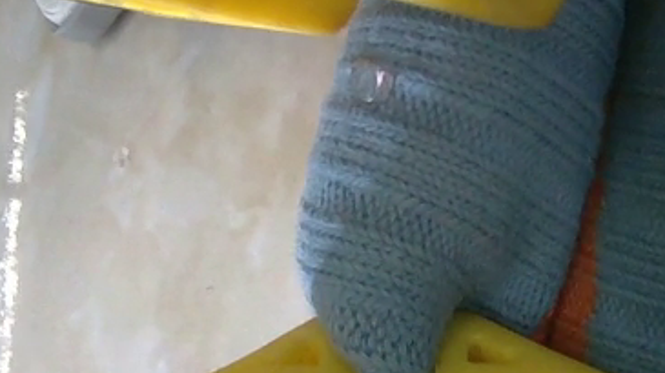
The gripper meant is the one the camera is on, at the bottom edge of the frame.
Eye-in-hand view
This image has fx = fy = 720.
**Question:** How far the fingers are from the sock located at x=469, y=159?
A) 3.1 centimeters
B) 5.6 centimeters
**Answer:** A

